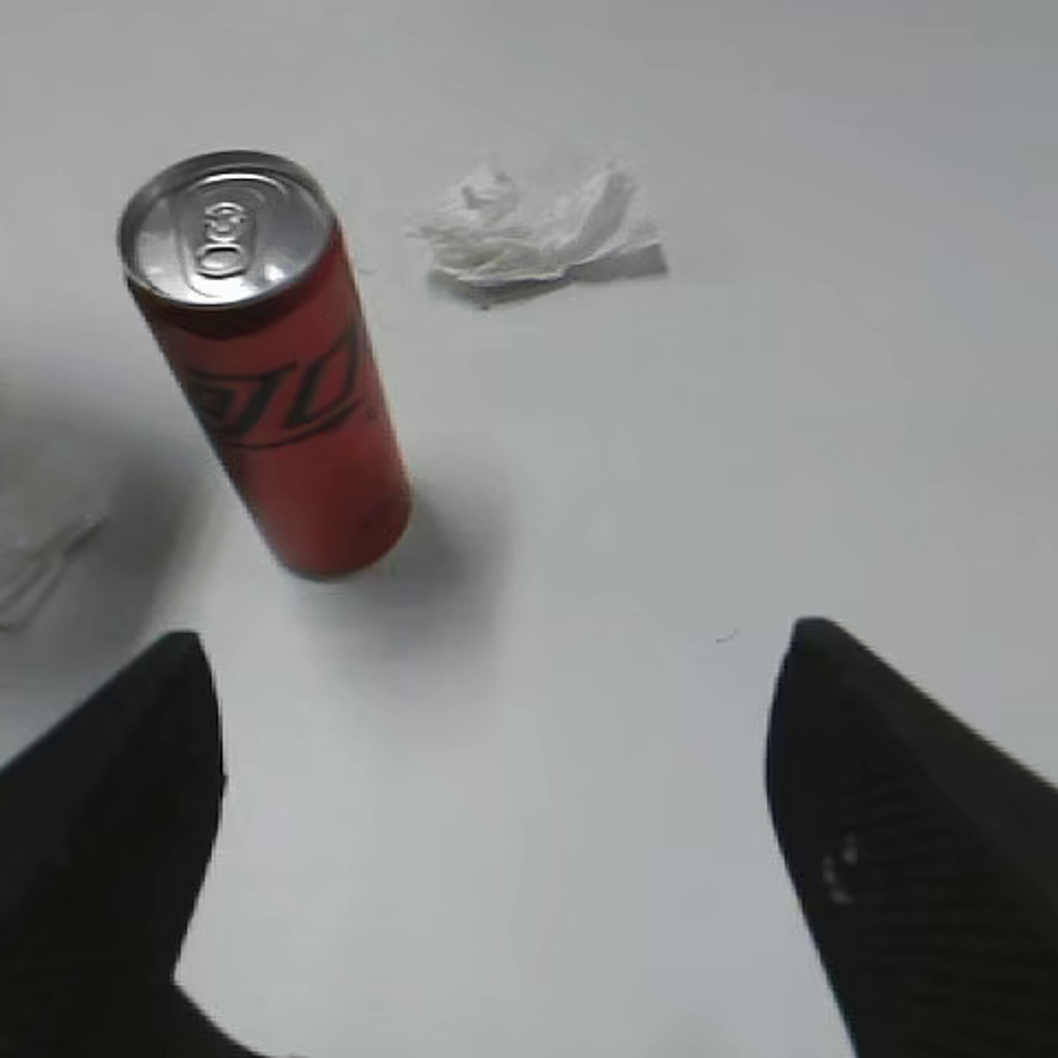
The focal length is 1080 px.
the can width (real) (mm): 55
